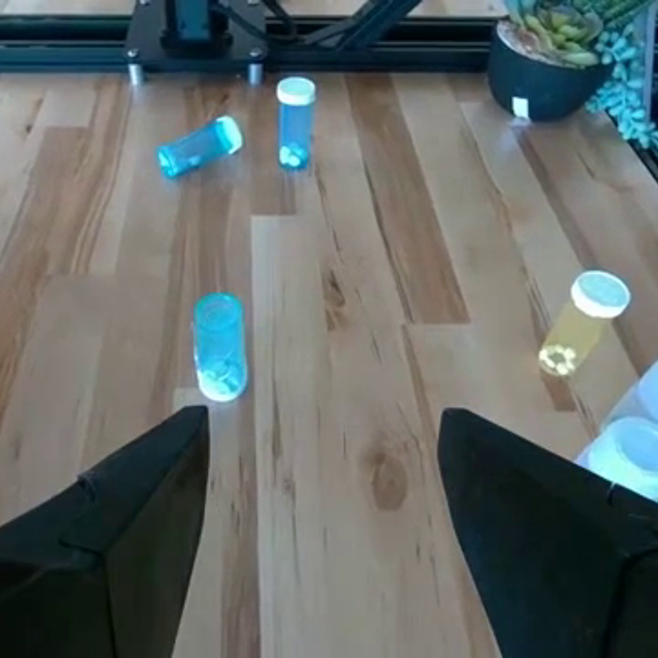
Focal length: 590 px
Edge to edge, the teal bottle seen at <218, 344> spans 0.025 m.
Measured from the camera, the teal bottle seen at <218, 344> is 0.285 m away.
